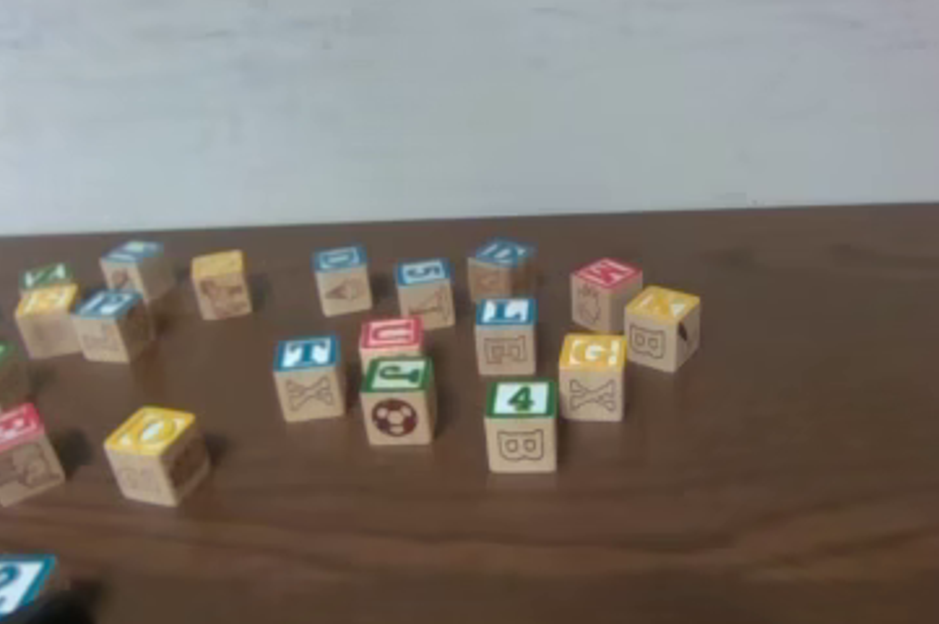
lens-to-cube seen at <664, 313> distance ... 42.7 cm
the cube seen at <664, 313> width ... 3.7 cm
